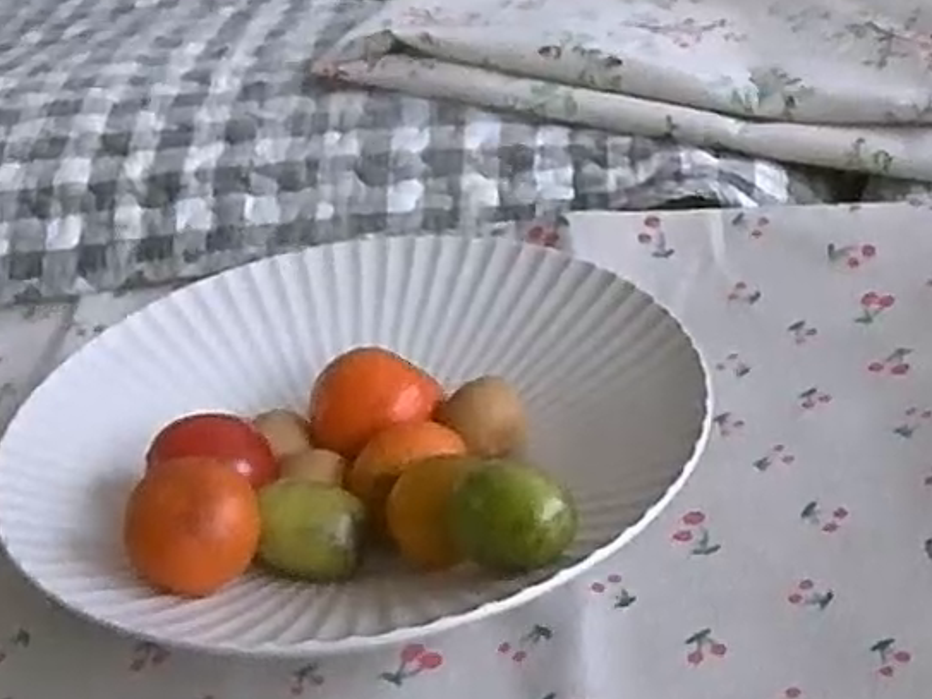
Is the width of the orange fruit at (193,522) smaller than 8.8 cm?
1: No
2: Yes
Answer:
2: Yes
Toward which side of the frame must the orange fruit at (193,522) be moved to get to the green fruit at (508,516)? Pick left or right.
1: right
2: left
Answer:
1: right
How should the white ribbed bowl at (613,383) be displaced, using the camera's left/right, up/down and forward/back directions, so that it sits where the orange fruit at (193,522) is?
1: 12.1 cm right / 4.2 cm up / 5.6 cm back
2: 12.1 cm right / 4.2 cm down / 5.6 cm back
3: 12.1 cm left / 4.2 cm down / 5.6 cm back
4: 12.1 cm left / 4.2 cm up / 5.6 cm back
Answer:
3: 12.1 cm left / 4.2 cm down / 5.6 cm back
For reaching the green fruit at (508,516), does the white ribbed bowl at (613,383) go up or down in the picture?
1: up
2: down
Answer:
2: down
